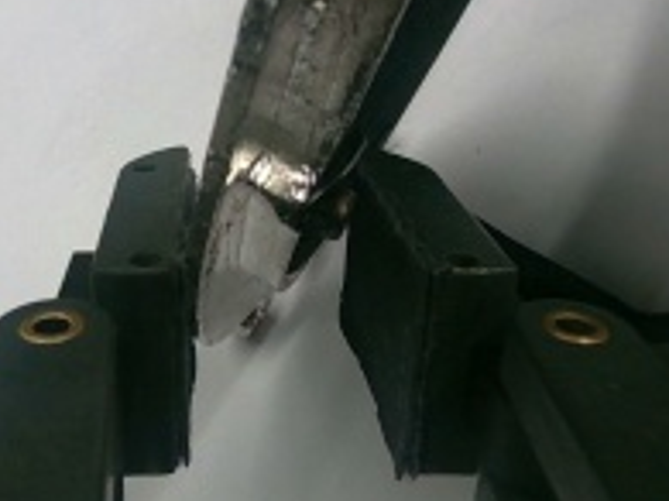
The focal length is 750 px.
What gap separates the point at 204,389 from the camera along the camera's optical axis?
15.6 centimetres

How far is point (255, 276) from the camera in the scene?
103 mm

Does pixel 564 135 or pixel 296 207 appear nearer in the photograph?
pixel 296 207

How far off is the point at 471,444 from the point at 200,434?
0.074m

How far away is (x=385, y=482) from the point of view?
0.471 feet

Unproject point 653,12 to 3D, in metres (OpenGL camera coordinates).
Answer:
(0.088, 0.067, -0.223)

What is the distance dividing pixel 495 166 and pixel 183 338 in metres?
0.125

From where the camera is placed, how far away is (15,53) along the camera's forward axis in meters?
0.231

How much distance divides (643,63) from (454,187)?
0.067 m

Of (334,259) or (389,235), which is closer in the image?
(389,235)

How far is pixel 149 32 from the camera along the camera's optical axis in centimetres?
23.3

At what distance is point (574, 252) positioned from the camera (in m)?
0.174

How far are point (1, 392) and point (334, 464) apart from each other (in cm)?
9.1

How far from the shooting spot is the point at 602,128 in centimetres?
19.6

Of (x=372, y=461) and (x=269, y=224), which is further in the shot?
(x=372, y=461)

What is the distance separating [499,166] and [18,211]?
124 mm

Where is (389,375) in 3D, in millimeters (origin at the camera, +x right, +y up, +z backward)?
(6, -16, -95)

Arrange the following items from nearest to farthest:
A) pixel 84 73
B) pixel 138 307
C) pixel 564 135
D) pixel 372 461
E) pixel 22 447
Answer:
pixel 22 447 → pixel 138 307 → pixel 372 461 → pixel 564 135 → pixel 84 73

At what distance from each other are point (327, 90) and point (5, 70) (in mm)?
180

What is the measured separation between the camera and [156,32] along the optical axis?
0.232 metres

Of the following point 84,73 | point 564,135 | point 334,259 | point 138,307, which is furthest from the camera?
point 84,73

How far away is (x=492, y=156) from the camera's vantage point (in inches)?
7.59

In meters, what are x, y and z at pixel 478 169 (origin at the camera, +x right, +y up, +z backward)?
(0.034, 0.020, -0.190)
